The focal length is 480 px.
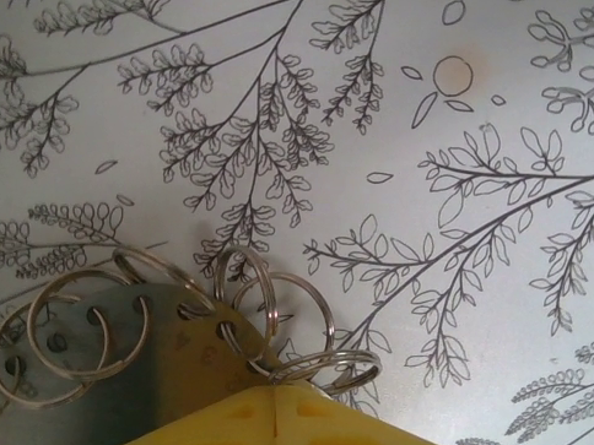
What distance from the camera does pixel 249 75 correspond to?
4.00 inches

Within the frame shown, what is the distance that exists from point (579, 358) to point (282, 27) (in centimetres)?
10.2

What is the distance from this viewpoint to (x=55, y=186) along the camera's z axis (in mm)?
96

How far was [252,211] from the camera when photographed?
0.10 metres

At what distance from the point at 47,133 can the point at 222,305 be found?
5.1 cm

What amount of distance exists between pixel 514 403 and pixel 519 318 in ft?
0.07

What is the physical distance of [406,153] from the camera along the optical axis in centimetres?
10.7

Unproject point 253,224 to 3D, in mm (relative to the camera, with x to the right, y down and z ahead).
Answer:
(-9, 1, 102)

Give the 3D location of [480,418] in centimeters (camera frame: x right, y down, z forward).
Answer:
(4.2, 4.5, 11.1)

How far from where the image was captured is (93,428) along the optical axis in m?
0.10

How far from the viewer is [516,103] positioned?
0.11 m

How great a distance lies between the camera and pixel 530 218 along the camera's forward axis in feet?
0.37

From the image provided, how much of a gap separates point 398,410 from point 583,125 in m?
0.08

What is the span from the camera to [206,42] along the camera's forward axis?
0.10m
